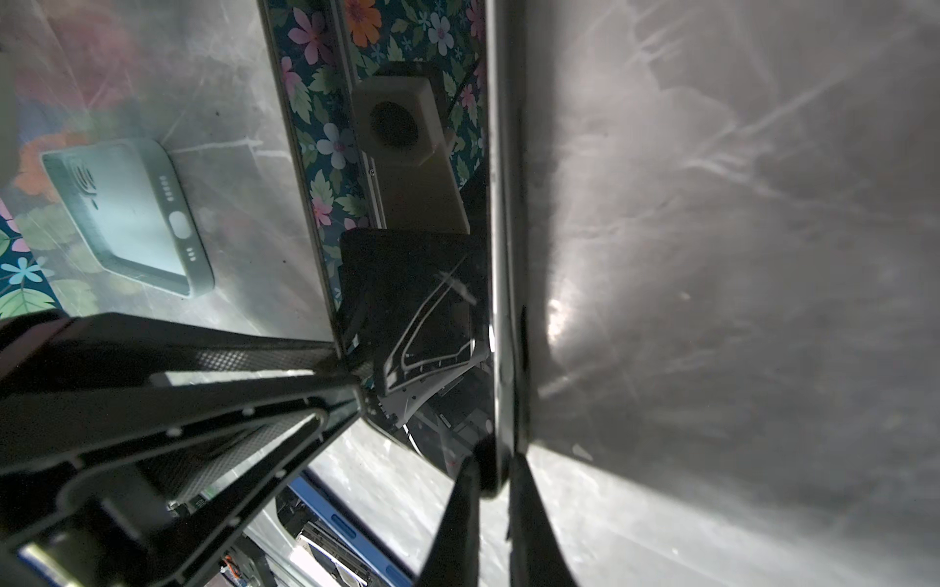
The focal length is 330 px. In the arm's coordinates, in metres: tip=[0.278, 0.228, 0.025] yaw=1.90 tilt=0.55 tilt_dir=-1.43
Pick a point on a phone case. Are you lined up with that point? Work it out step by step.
Phone case: at (128, 213)
Where the gripper would land: (493, 461)
Gap right in the picture ~ -0.247 m
Gap up in the picture ~ 0.048 m
Picture right, in the arm's axes = (cos(yaw), sin(yaw)) = (cos(1.90), sin(1.90)) = (-0.323, 0.946)
Picture up, in the arm's axes = (-sin(yaw), cos(yaw)) = (-0.946, -0.323)
Move = gap right * picture right + gap up * picture up = -0.247 * (-0.323, 0.946) + 0.048 * (-0.946, -0.323) = (0.034, -0.249) m
New position = tip + move = (0.278, 0.228) + (0.034, -0.249) = (0.312, -0.021) m
Length of the move = sqrt(0.034**2 + (-0.249)**2) = 0.251 m
Lined up (within 0.02 m)? 0.251 >= 0.02, so no
